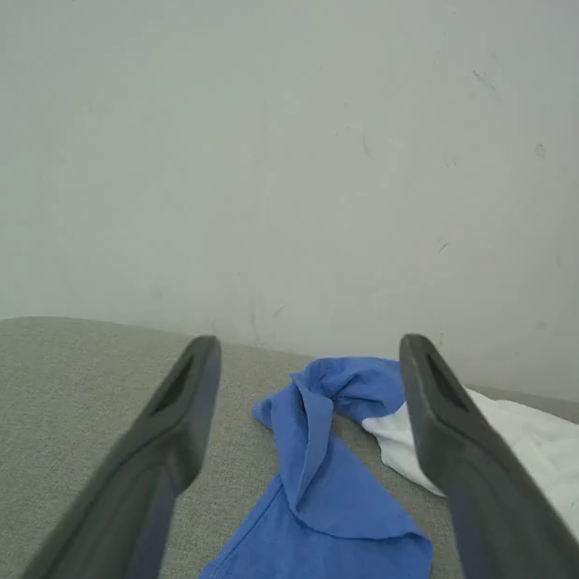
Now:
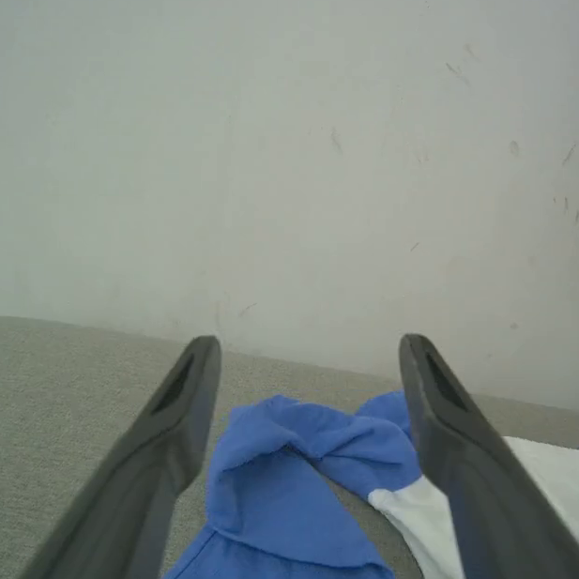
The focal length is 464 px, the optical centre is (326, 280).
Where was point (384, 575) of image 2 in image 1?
[422, 545]
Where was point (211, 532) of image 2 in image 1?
[269, 500]
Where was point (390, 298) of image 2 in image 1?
[417, 297]
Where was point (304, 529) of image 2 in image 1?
[347, 506]
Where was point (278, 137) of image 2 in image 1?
[309, 144]
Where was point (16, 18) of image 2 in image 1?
[64, 38]
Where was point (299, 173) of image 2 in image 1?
[329, 178]
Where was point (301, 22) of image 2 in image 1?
[331, 36]
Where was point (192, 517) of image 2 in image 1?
[246, 494]
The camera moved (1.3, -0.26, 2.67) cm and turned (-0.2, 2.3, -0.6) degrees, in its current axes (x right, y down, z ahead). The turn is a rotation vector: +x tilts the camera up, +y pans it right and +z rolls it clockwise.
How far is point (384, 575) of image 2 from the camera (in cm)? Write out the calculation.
In image 1: (422, 545)
Lens distortion: small
Without the rotation = (422, 545) rotated by (0.2, -2.3, 0.6) degrees = (400, 542)
Parallax in y = 542 - 575 = -33 px
Pixels from centre = 542 - 280 = 262 px
Depth = (focal length · move down - pixels from centre · move ahead) / parallax = (464 · (-0.26) - 262 · 2.67) / (-33) = (-120.64 - 699.54) / (-33) = -820.18 / (-33) = 24.9 cm
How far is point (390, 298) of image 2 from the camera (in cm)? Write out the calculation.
In image 1: (417, 297)
Lens distortion: small
Without the rotation = (417, 297) rotated by (0.2, -2.3, 0.6) degrees = (398, 296)
Parallax in x = 398 - 390 = 8 px, too small to triangulate
Depth ≈ 58.7 cm
